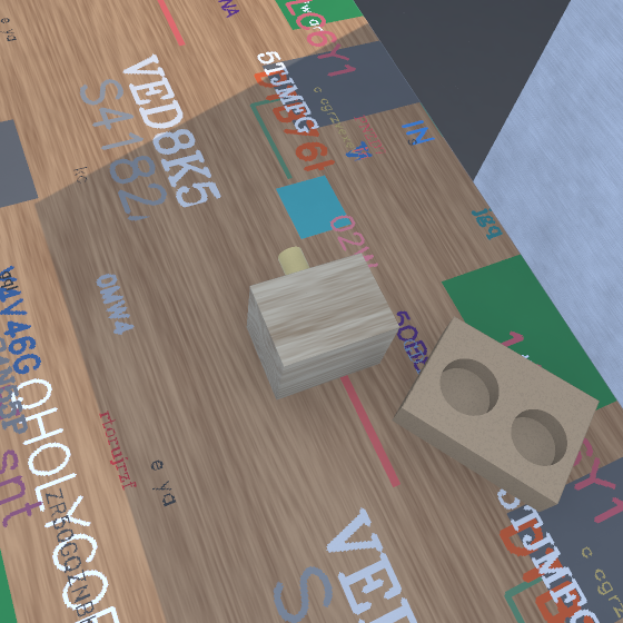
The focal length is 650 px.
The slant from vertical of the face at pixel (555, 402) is 90°.
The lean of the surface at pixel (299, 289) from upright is 90°.
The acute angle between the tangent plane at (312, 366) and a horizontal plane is 90°.
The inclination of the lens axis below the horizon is 62°.
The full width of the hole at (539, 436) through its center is 3 cm.
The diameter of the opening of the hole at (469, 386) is 3 cm.
